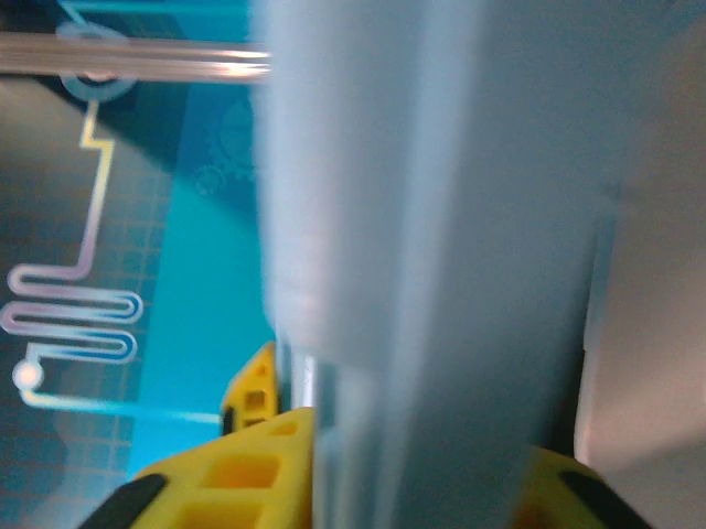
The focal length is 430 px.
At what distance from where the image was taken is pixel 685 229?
20.9cm

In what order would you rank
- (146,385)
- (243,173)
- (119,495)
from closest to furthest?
(119,495) → (146,385) → (243,173)

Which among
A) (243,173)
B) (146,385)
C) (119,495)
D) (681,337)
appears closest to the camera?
(119,495)

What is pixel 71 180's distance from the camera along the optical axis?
0.617m

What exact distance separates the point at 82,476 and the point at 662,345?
0.640 meters

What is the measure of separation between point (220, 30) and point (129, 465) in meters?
0.588

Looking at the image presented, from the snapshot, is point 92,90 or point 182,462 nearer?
point 182,462

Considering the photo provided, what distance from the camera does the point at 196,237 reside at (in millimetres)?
595

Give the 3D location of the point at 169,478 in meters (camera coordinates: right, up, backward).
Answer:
(-0.027, -0.031, -0.062)

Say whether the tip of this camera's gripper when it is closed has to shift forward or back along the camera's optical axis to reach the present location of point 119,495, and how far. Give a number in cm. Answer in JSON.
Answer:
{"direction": "back", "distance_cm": 3.5}

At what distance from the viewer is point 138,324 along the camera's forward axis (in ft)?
1.887

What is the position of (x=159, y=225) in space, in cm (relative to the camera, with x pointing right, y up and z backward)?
(-27.2, 6.1, -60.0)

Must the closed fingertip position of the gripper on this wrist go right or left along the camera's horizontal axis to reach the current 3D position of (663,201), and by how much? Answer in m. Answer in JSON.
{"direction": "right", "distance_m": 0.150}

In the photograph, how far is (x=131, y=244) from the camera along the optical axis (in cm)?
59.6

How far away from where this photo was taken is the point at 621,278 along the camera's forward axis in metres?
0.217

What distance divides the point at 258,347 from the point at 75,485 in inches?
11.27

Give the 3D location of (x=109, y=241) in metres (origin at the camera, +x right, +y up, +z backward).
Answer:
(-0.341, 0.038, -0.598)

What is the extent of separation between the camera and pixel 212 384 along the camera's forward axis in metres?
0.558

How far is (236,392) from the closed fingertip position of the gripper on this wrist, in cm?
12.9

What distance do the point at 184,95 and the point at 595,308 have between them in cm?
62.4

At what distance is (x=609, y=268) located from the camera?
218mm

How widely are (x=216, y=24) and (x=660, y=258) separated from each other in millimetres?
594

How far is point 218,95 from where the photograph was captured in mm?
634

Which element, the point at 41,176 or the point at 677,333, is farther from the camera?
the point at 41,176

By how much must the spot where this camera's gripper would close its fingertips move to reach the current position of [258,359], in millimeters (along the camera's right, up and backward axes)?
(-48, -10, -118)

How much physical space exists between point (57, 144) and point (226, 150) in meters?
0.253

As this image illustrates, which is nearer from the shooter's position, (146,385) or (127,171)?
(146,385)
